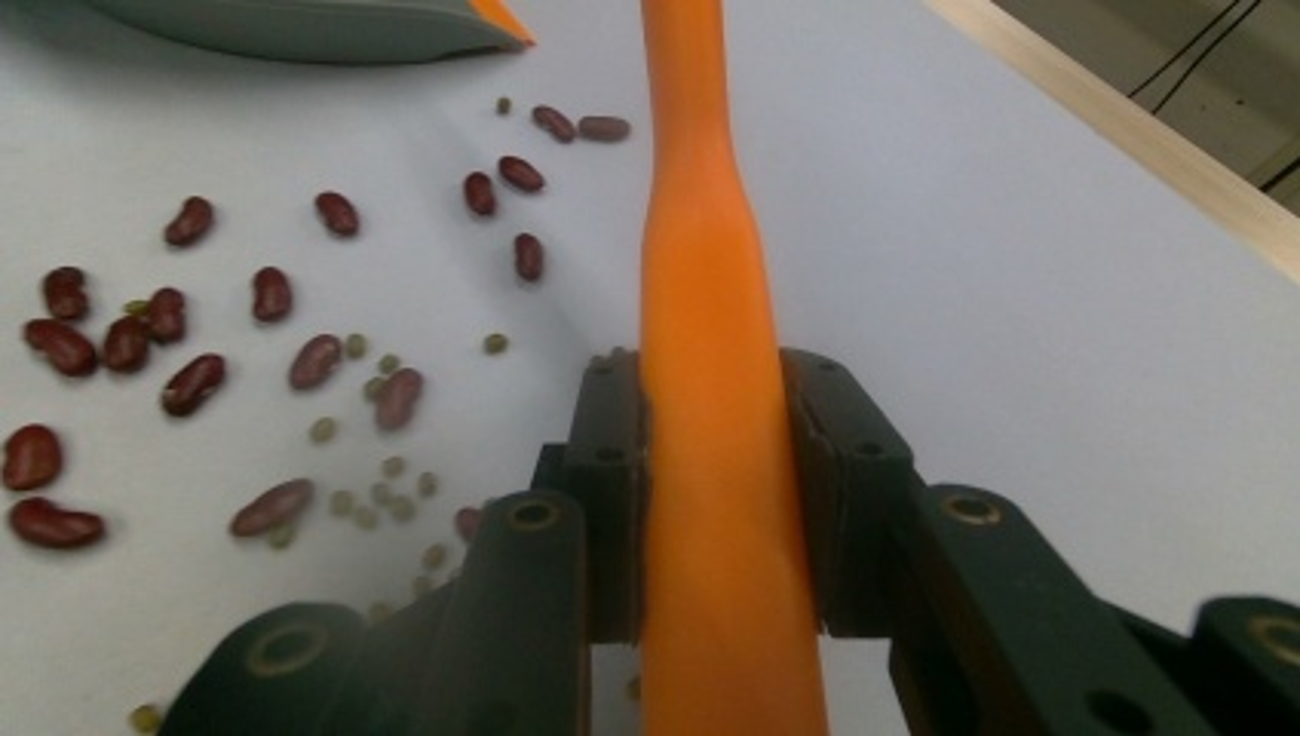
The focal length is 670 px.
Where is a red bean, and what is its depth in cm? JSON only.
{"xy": [35, 452], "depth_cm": 13.2}
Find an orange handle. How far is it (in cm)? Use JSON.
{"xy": [728, 636], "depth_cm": 7.3}
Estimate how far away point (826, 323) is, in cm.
19.8
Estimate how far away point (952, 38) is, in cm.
31.3
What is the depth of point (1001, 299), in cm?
22.0
